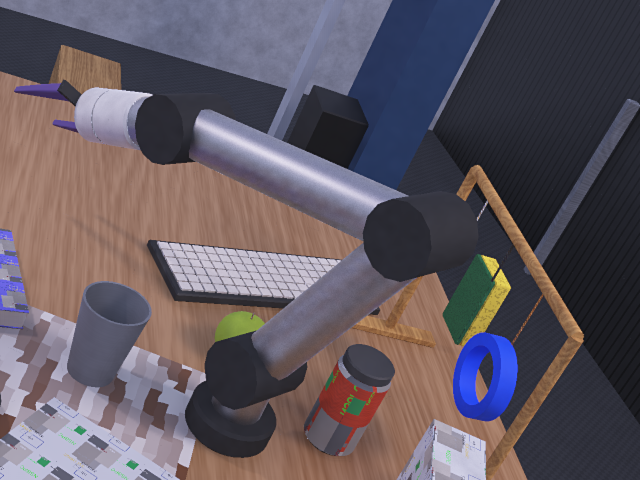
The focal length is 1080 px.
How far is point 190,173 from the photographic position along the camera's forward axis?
6.049ft

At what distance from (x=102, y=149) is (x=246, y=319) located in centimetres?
52.1

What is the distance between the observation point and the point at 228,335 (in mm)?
1402

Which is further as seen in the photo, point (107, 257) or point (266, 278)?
point (266, 278)

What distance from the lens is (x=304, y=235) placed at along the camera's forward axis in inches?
71.93

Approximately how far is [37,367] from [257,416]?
10.46 inches

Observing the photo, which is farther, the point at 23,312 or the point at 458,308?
the point at 458,308

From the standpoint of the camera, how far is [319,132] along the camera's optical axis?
117.27 inches

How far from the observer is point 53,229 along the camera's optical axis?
1.527 m

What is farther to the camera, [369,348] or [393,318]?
[393,318]

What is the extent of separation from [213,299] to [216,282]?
3.4 cm

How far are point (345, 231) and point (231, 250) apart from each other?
53.3 centimetres

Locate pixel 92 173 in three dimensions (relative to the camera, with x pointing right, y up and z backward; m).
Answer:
(-0.360, 0.105, -1.705)

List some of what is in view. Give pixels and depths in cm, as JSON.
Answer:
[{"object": "keyboard", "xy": [236, 274], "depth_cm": 159.6}, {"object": "jar", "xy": [349, 400], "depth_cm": 131.3}]

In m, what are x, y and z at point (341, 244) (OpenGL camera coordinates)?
(0.037, -0.008, -1.856)

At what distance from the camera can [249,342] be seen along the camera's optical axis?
1236 millimetres

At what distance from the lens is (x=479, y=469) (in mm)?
1078

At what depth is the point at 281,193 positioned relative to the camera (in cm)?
118.0
